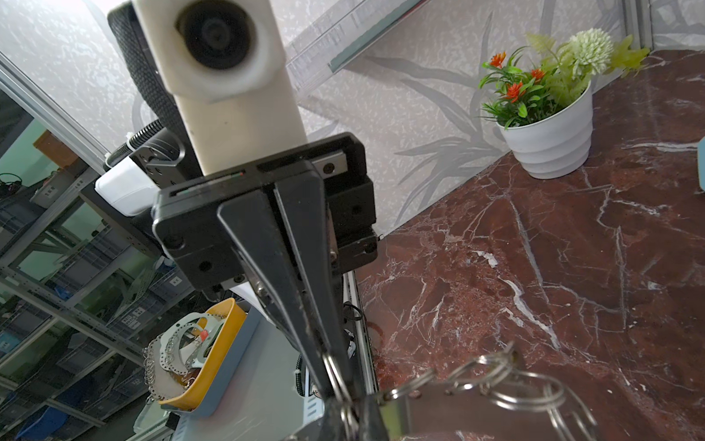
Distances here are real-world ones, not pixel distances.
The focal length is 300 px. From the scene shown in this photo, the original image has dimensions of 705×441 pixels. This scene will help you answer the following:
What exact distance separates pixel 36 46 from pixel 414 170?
0.77 m

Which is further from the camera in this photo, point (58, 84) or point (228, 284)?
point (58, 84)

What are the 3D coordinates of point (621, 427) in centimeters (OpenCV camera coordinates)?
(24.3, 17.4, 26.4)

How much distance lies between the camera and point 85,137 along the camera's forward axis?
614 millimetres

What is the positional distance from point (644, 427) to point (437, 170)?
1.840ft

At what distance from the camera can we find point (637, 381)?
0.28 meters

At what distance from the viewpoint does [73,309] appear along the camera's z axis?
220.9cm

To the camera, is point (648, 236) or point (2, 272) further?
point (2, 272)

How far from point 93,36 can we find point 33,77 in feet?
0.48

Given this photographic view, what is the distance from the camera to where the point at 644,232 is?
0.37m

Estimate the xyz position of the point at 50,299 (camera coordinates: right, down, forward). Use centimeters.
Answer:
(-222.5, 55.0, 213.7)

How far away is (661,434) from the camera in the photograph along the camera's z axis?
0.813 ft

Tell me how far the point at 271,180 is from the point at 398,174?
63.0 centimetres

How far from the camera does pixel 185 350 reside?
0.72m

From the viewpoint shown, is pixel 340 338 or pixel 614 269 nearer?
pixel 340 338

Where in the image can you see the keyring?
(440, 415)

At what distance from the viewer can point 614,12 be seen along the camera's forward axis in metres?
0.63

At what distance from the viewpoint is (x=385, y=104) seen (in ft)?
2.17
